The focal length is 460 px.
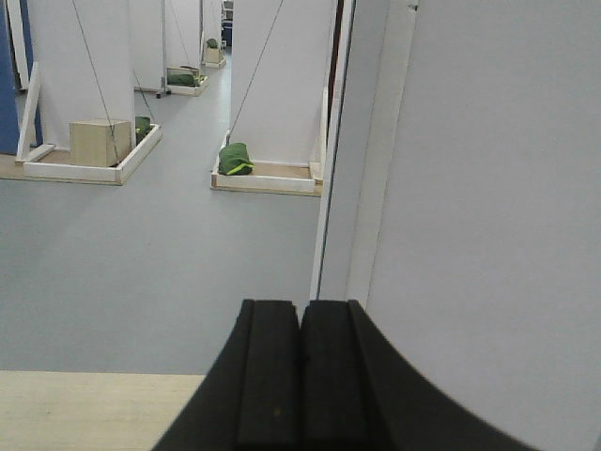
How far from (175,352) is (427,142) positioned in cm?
120.5

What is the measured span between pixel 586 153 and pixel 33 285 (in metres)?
1.812

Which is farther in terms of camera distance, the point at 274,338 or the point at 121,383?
the point at 121,383

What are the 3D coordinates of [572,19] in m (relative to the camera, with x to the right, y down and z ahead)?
(0.267, -0.190, 0.469)

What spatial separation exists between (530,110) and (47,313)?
5.293 ft

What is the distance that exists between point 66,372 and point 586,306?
4.321ft

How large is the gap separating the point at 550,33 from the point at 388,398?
506 mm

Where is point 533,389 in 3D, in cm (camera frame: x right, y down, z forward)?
(31.2, 24.3, 64.1)

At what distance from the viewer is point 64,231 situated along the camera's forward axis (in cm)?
214.0

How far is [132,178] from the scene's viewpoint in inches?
110.95

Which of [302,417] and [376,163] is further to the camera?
[376,163]

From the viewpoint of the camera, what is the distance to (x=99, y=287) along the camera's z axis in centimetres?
175.5

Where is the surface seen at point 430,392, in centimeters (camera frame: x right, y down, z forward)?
(2.2, 3.1, 8.1)

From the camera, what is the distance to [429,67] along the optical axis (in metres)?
0.483

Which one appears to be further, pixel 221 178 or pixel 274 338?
pixel 221 178

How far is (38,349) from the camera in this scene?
1.418 m

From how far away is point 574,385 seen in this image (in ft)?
2.098

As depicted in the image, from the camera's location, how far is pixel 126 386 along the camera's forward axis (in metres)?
1.301

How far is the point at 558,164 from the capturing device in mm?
522

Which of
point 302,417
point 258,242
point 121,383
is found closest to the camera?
point 302,417

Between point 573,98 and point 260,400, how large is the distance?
530 millimetres

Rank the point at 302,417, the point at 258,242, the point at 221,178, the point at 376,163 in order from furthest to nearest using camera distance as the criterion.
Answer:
1. the point at 221,178
2. the point at 258,242
3. the point at 376,163
4. the point at 302,417

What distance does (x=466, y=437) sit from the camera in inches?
2.67
